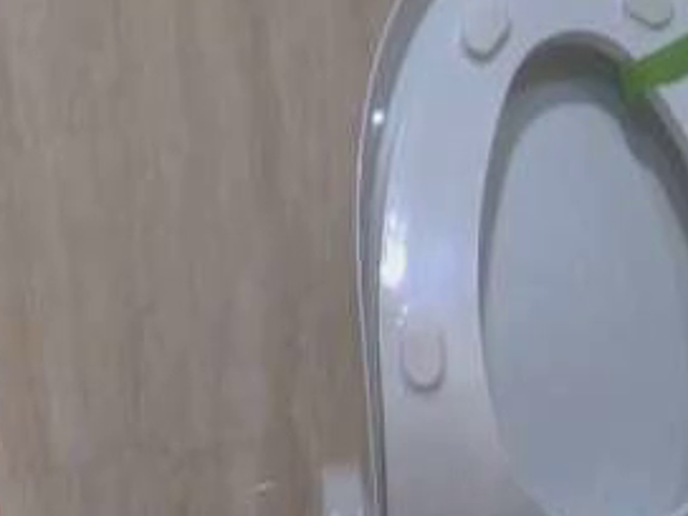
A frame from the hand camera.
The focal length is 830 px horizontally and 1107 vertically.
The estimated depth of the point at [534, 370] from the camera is 72 cm.
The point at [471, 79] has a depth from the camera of 69 cm.
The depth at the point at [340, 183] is 98 cm.
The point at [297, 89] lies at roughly 97 cm from the camera.
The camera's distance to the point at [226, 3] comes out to 95 cm.
